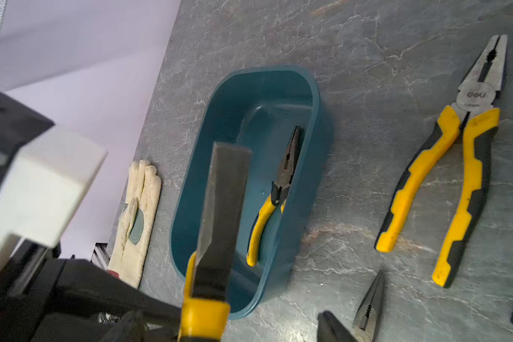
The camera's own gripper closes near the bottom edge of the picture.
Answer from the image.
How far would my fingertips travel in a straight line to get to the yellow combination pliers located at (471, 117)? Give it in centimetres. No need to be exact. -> approx. 22 centimetres
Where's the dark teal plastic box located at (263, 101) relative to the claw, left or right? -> right
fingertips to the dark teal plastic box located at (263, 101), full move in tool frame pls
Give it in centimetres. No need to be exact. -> 5 centimetres right / 3 centimetres up / 28 centimetres forward
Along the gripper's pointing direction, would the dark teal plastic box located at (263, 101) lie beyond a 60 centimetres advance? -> no
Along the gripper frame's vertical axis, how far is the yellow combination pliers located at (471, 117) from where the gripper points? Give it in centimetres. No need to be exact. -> 4 centimetres up
